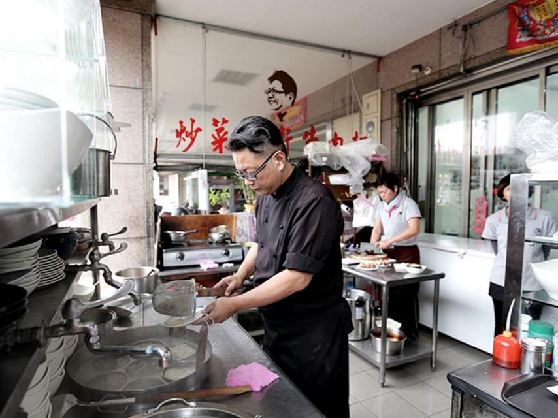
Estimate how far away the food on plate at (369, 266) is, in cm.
347.3
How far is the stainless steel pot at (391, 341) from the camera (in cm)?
335.4
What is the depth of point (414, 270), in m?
3.258
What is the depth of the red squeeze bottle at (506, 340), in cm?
179.4
